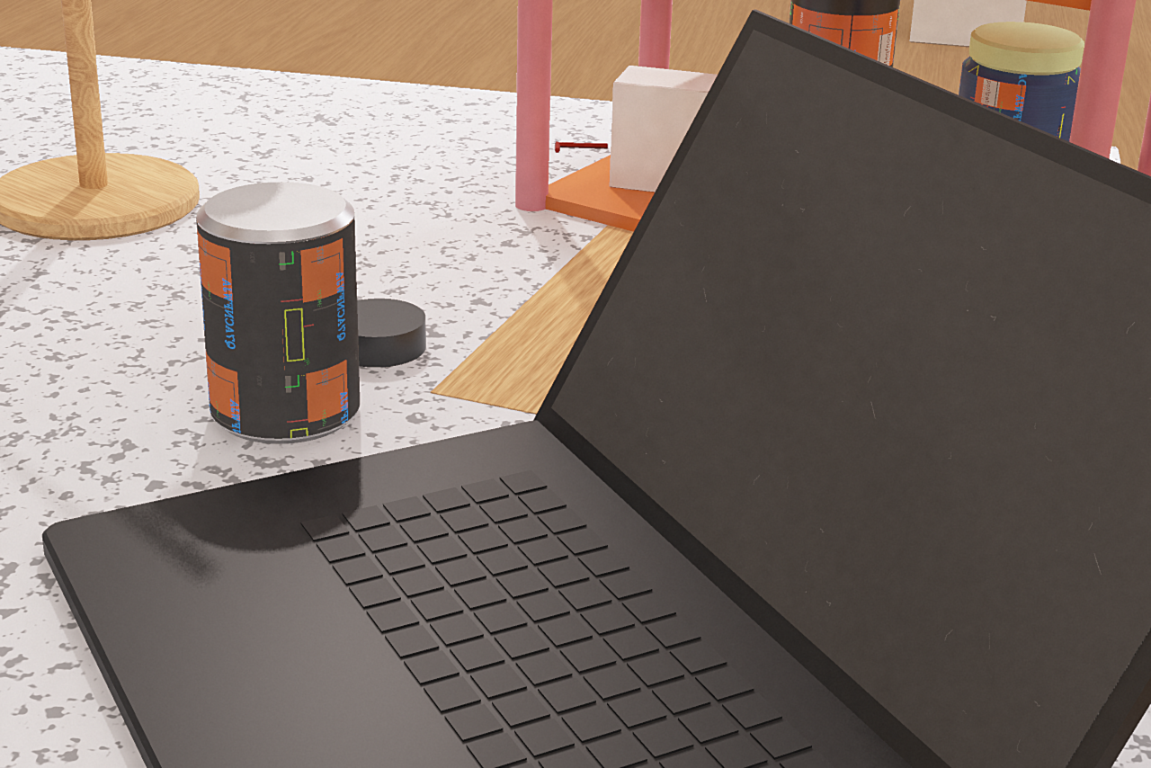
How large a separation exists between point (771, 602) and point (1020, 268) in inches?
6.39

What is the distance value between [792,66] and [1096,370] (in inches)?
9.34

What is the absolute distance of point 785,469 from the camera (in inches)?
28.12

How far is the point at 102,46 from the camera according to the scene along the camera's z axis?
4.11 m

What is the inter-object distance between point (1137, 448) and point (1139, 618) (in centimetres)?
5.8

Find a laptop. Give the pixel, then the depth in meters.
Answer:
(717, 486), 0.742 meters

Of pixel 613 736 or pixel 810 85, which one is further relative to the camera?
pixel 810 85

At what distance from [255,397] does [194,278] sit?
0.22 meters

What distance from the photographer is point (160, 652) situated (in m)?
0.67

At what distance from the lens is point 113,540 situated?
0.74 meters

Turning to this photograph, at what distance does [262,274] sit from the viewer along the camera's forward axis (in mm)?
808

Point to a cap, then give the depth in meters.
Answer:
(389,332), 0.929 meters

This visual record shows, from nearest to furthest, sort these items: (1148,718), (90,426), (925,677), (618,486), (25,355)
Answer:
(925,677), (1148,718), (618,486), (90,426), (25,355)

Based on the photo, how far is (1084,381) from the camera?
614mm

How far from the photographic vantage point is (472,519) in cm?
76.7

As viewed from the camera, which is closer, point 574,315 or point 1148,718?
point 1148,718

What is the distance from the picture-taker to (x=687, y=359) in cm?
78.2

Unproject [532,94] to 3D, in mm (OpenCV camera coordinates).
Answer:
(-27, -182, 1112)

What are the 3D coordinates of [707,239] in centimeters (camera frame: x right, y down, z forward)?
(5.9, -6.5, 79.6)
